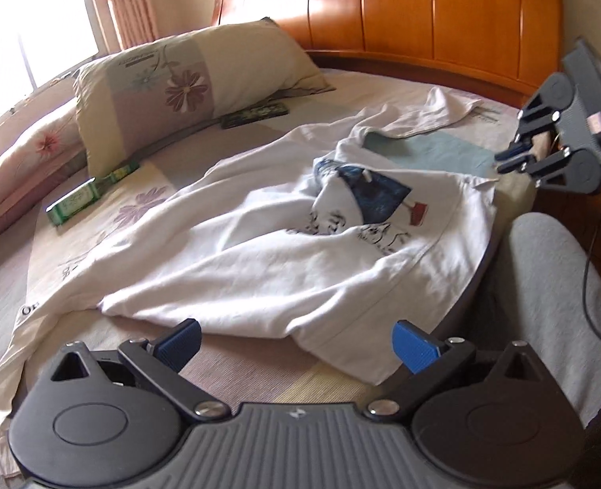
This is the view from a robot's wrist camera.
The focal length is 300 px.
what depth is the spot at pixel (338, 295) at
Tell me briefly. Answer: It's about 0.233 m away.
what depth is the spot at pixel (430, 182) at
Tell me briefly. Answer: It's about 0.329 m away.
what depth is the spot at pixel (434, 453) at
Tell me briefly. Answer: It's about 0.040 m away.
what depth is the spot at pixel (248, 83) at
Tell me briefly. Answer: It's about 0.656 m away.
what depth is the spot at pixel (93, 217) at
Tell me briefly. Answer: It's about 0.474 m away.
what depth is the spot at pixel (278, 296) at
Tell me briefly. Answer: It's about 0.258 m away.
